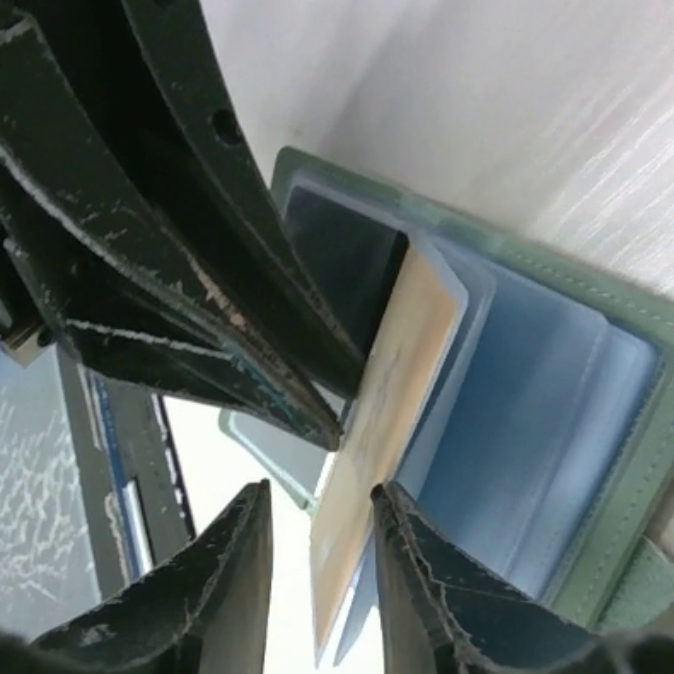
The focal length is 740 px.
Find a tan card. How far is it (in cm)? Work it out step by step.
Location: (420, 316)
Opposite edges: (314, 612), (437, 274)
Size in pixels = √((437 - 314)² + (612 - 274)²) = 360 px
Real size ≈ 8.3 cm
Distance from the camera = focal length · real size / size in pixels = 740 · 8.3 / 360 = 17.1 cm
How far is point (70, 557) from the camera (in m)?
0.444
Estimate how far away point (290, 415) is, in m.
0.193
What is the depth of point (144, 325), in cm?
19.7
